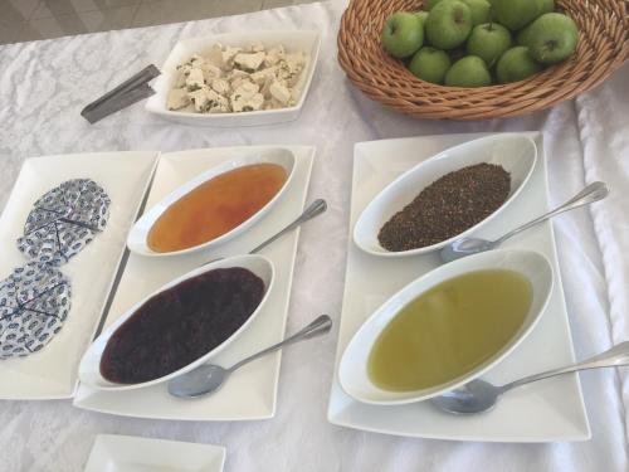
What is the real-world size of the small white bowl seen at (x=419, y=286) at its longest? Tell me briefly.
About 238 mm.

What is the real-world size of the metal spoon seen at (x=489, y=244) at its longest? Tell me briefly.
About 192 mm.

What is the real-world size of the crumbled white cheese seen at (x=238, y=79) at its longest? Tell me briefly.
About 189 mm.

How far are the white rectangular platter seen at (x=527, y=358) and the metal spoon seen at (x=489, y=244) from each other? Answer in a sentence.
I get 136 mm.

